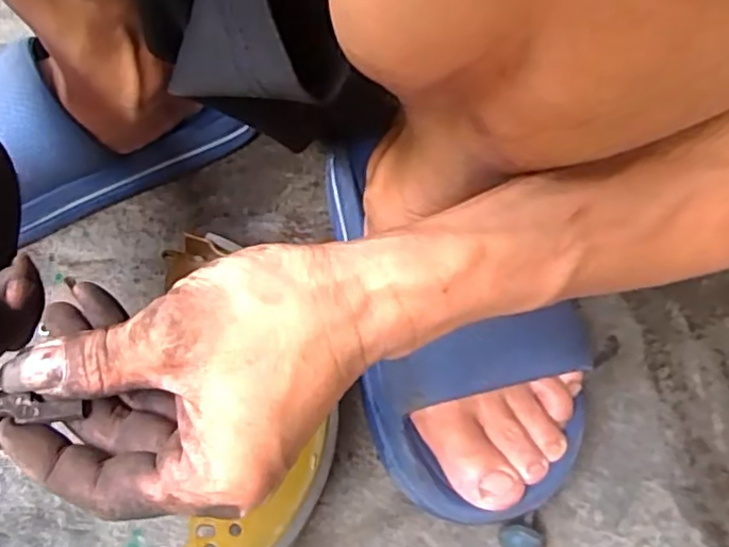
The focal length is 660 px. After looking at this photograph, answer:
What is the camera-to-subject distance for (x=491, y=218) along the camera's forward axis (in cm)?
23.9

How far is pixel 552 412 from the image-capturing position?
1.225 ft

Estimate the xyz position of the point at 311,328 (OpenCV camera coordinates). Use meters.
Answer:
(-0.018, 0.018, 0.206)

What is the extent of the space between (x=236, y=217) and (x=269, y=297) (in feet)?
0.888

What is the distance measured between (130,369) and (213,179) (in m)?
0.299

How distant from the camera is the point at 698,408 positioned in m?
0.434

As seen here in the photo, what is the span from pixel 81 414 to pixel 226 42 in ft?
0.447

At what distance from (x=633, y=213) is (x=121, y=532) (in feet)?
0.917

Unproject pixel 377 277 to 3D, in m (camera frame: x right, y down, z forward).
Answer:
(0.002, 0.002, 0.219)

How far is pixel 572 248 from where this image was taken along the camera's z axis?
23.4 cm

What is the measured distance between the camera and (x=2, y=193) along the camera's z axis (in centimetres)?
26.0

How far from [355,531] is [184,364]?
0.658 ft

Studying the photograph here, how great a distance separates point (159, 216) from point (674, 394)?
13.59 inches

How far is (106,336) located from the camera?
0.675 ft

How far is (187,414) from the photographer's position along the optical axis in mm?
197

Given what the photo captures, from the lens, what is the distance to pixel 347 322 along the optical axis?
21.3cm

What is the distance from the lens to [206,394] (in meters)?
0.195

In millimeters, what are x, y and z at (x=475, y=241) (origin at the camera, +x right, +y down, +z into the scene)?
(33, -9, 228)
